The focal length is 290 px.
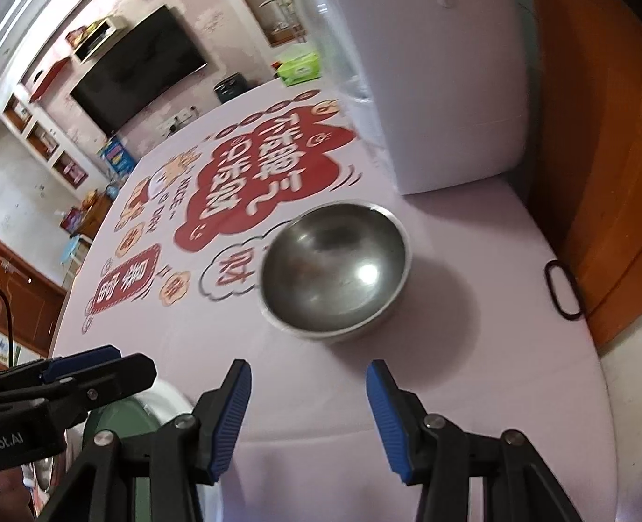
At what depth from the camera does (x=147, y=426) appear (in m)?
0.184

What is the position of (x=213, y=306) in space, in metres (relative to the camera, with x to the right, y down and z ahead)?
(-0.116, 0.047, 0.291)

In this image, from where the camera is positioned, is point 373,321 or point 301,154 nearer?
point 373,321

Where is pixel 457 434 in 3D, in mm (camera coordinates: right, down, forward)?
(40, 48, 64)

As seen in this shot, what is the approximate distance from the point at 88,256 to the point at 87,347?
358 millimetres

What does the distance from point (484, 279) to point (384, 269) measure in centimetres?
8.8

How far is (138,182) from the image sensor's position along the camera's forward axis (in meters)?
0.709

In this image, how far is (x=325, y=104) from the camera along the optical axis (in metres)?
0.498

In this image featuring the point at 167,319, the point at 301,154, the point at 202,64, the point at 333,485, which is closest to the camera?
the point at 333,485

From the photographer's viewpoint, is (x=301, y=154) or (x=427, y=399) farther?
(x=301, y=154)

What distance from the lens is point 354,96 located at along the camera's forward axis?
0.201 meters

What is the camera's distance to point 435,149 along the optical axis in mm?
214

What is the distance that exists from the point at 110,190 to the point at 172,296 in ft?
8.170

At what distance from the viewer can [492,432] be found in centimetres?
13.8

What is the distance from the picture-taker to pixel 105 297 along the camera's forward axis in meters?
0.414

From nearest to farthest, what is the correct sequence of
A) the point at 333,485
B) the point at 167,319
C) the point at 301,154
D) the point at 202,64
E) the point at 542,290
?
the point at 333,485 → the point at 542,290 → the point at 167,319 → the point at 301,154 → the point at 202,64

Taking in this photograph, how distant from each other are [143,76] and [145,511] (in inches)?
95.09

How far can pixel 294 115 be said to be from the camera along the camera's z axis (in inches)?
20.16

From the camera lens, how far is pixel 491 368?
0.539 ft

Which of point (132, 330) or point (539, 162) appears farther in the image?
point (132, 330)

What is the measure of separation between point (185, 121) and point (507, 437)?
249.6 centimetres

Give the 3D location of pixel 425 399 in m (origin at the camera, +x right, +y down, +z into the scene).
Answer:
(0.073, 0.093, 0.170)

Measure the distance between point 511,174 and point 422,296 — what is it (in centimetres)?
18.0
